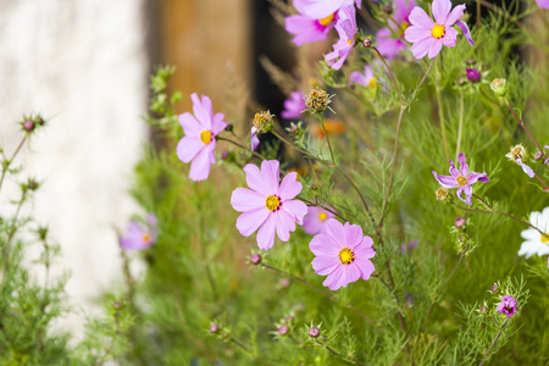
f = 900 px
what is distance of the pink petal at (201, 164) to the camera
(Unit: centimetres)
72.8 cm
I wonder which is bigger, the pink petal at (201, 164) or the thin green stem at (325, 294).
the thin green stem
